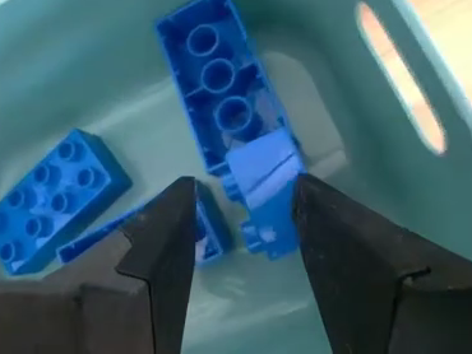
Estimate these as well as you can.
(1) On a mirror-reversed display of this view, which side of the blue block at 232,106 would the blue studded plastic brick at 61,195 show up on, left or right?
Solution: Right.
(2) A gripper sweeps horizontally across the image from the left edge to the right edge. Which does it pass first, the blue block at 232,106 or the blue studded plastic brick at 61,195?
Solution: The blue studded plastic brick.
